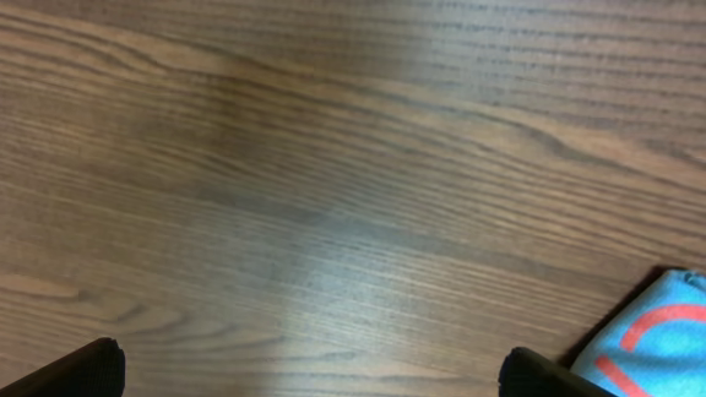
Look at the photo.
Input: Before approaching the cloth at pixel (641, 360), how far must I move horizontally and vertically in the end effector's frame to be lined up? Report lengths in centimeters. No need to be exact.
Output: Move 17cm to the right and 8cm down.
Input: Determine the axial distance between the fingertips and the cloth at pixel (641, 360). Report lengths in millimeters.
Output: 84mm along the approach axis.
